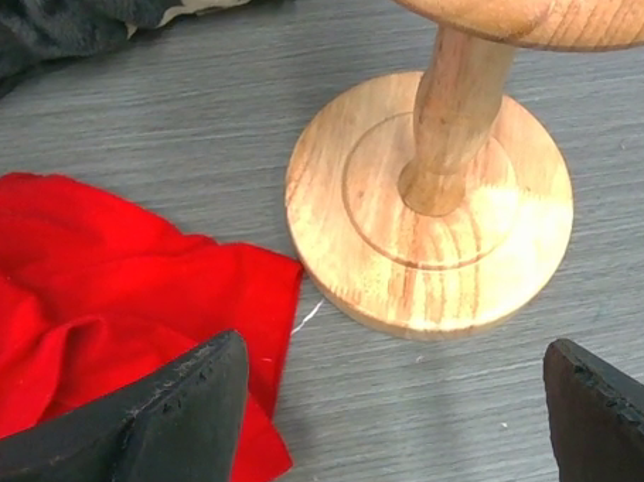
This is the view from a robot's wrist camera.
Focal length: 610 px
What's nearer the camera in this picture, the spot at (623, 3) or the spot at (429, 136)?
1: the spot at (429, 136) 2: the spot at (623, 3)

2: the spot at (623, 3)

Which is the more distant of the spot at (629, 436) and the spot at (460, 246)?
1: the spot at (460, 246) 2: the spot at (629, 436)

1: the spot at (460, 246)

Find the depth of the spot at (432, 108).
1: 233 millimetres 2: 125 millimetres 3: 67 millimetres 4: 36 millimetres

1: 233 millimetres

Which is farther out, the spot at (620, 328) or the spot at (583, 369)?
1: the spot at (620, 328) 2: the spot at (583, 369)

1: the spot at (620, 328)

Can you estimate how far the spot at (629, 436) is from the spot at (583, 369)?
1: 25 millimetres 2: 12 millimetres

1: 25 millimetres

